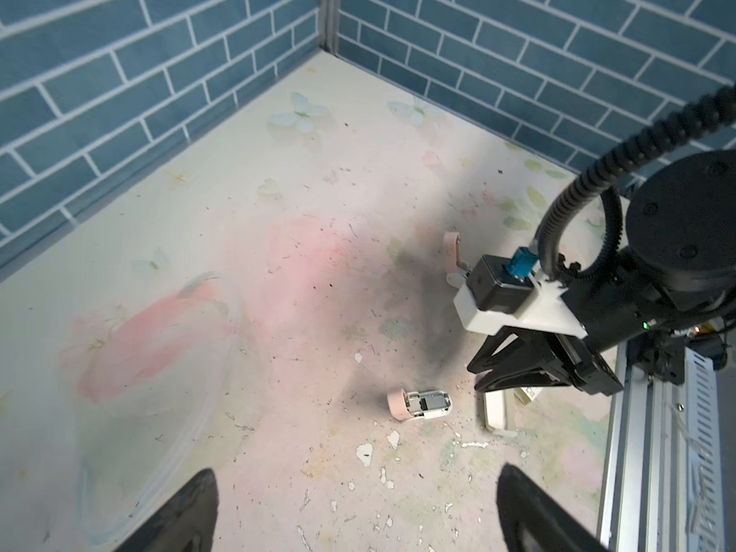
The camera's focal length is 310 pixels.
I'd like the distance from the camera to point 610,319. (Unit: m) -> 0.222 m
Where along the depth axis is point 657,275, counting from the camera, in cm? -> 18.0 cm
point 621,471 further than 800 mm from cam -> no
